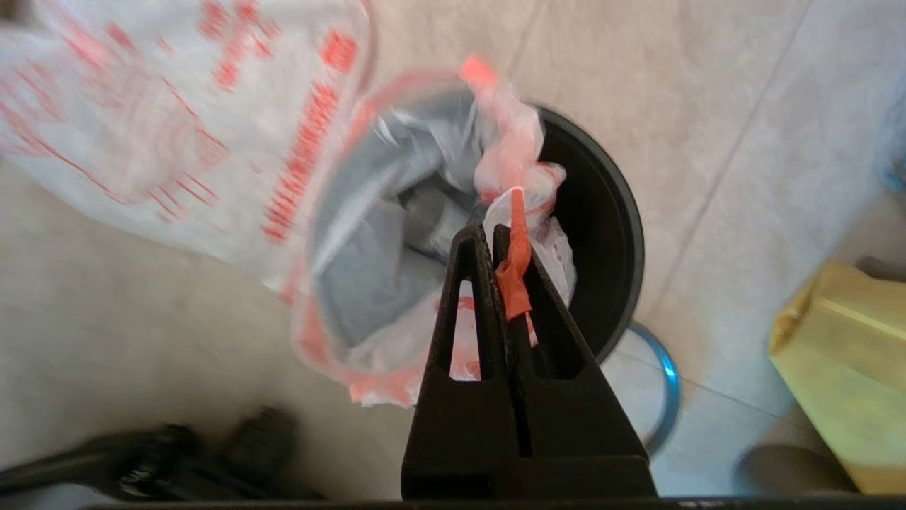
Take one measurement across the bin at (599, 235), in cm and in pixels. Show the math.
Real span ≈ 16.6 cm
Edge pixels: (578, 126), (620, 339)
Span in the image = √((620 - 578)² + (339 - 126)²) = 217 px
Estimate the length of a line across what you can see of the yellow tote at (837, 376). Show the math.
Real span ≈ 24.0 cm
Edge pixels: (837, 262), (837, 458)
Span in the image = 458 - 262 = 196 px
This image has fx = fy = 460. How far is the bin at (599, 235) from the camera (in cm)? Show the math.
Distance from the camera = focal length · real span / span in the image = 460 · 16.6 / 217 = 35.2 cm
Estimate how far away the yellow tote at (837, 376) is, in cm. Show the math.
Distance from the camera = focal length · real span / span in the image = 460 · 24.0 / 196 = 56.3 cm
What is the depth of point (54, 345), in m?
0.672
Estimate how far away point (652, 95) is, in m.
0.573
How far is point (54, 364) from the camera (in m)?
0.677
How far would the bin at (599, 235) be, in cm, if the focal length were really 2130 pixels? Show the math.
Distance from the camera = focal length · real span / span in the image = 2130 · 16.6 / 217 = 162.9 cm
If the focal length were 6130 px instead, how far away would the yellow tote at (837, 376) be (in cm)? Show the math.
Distance from the camera = focal length · real span / span in the image = 6130 · 24.0 / 196 = 750.6 cm
